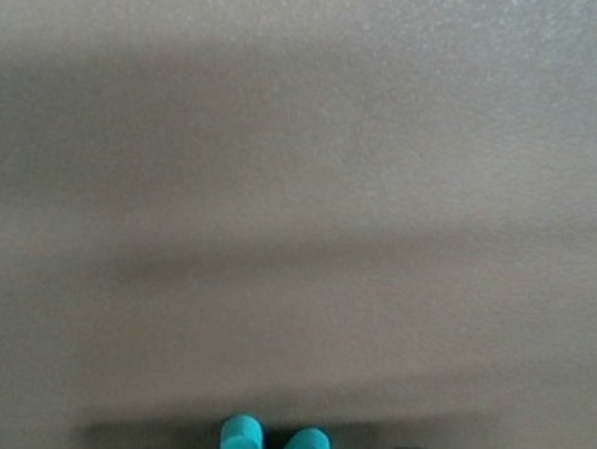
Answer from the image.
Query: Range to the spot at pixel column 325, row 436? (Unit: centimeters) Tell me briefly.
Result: Along the camera's viewing axis, the spot at pixel column 325, row 436 is 16.2 cm out.
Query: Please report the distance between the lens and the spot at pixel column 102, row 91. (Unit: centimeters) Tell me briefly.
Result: The spot at pixel column 102, row 91 lies at roughly 14.0 cm from the camera.
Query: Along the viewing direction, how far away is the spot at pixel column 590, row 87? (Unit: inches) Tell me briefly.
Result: The depth of the spot at pixel column 590, row 87 is 5.8 in.
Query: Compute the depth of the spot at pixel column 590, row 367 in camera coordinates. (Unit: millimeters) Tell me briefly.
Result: From the lens, the spot at pixel column 590, row 367 is about 163 mm away.
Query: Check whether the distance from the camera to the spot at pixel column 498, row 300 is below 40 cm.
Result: yes
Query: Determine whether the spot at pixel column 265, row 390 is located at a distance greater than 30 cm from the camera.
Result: no
